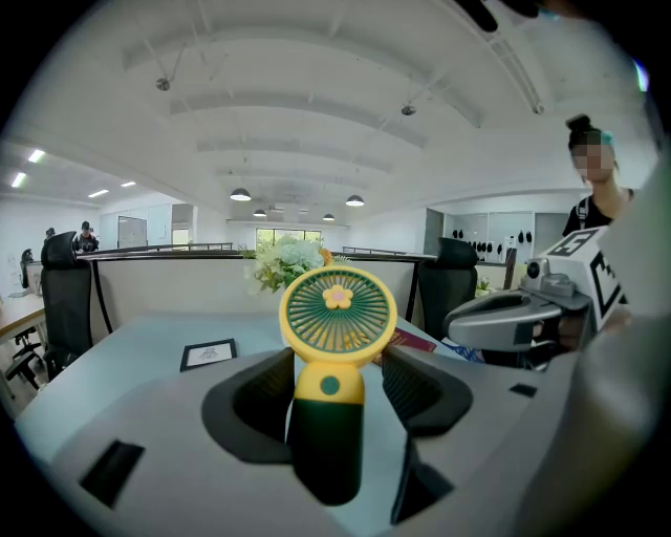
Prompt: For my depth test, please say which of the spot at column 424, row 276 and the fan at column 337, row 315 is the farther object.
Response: The spot at column 424, row 276

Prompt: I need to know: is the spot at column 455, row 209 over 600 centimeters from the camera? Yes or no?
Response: No

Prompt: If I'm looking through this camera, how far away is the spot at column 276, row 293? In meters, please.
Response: About 0.642 meters

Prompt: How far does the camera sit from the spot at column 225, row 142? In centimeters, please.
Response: About 262.4 centimeters

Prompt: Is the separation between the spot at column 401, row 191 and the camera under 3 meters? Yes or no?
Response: No

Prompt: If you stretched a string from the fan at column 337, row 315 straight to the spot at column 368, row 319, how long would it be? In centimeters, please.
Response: About 2.3 centimeters

